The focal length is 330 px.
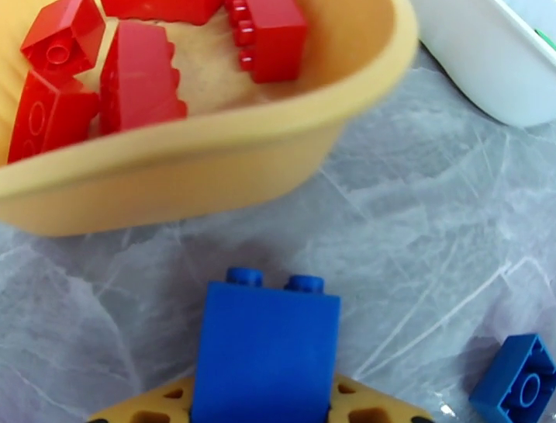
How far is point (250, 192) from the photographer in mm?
91

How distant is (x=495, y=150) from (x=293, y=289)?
13.0cm

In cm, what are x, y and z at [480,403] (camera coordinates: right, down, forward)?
(7.5, 6.7, 8.2)

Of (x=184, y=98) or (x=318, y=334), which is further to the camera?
(x=184, y=98)

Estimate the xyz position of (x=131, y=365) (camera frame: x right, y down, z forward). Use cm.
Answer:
(-4.9, 5.1, 9.2)

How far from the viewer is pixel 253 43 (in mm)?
110

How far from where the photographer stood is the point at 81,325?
0.09m

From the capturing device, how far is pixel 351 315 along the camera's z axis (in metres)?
0.10

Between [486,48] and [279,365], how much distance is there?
0.14 m

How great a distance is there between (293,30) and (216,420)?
0.12 m

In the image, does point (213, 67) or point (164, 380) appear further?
point (213, 67)

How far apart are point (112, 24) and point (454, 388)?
0.24 meters

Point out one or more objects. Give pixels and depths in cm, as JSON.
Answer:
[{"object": "yellow tray", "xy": [191, 178], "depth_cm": 6.7}, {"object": "blue brick", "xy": [264, 365], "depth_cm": 6.7}]

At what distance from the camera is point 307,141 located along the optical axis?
67 millimetres

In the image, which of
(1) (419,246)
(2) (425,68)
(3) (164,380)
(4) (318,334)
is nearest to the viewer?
(4) (318,334)

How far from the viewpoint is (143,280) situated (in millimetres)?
102

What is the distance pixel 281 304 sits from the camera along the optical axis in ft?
0.24

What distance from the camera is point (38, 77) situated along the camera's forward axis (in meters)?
0.08
